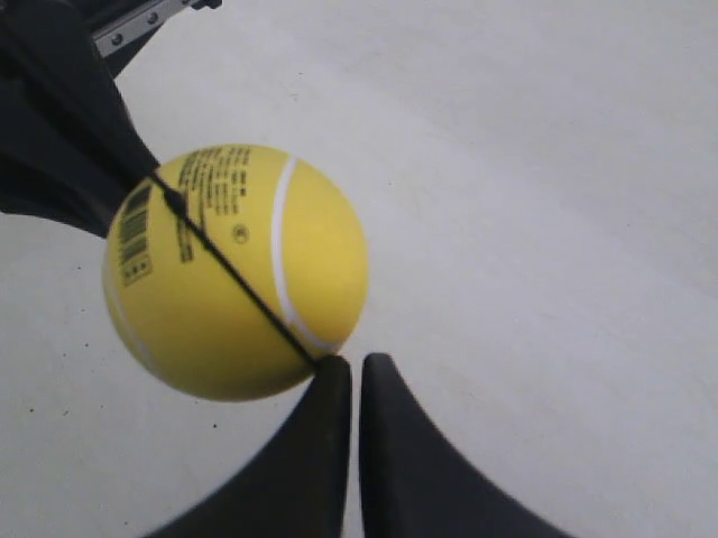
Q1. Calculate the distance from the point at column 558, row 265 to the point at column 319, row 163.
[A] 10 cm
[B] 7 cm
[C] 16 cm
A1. [C]

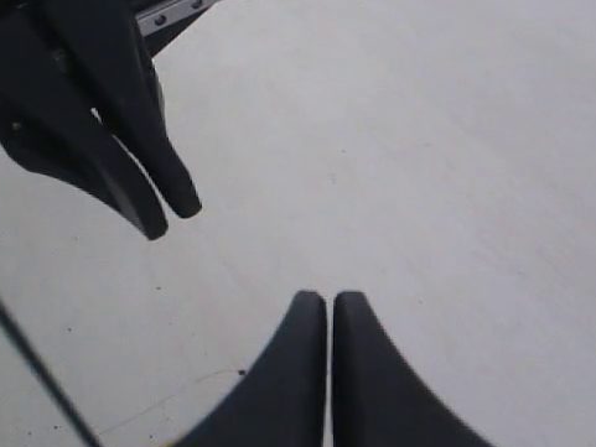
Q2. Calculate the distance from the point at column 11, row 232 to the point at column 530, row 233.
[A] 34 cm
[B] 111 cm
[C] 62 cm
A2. [A]

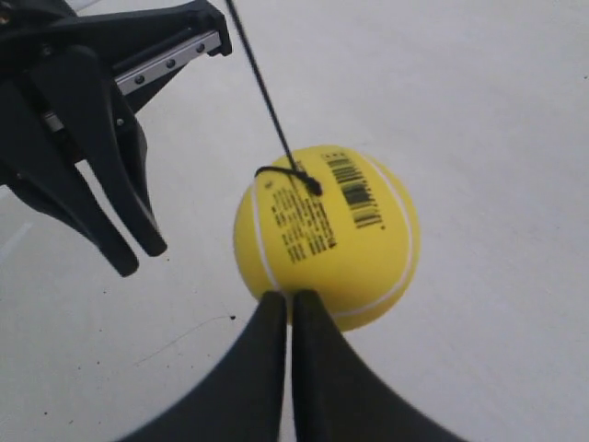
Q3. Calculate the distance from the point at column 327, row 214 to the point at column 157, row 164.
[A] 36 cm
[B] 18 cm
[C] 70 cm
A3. [A]

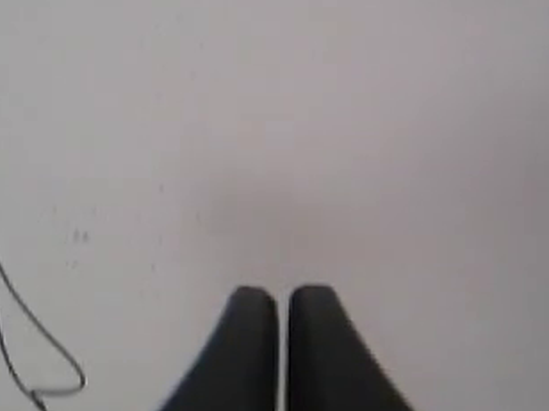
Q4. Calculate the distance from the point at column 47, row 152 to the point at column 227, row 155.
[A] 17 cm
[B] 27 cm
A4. [A]

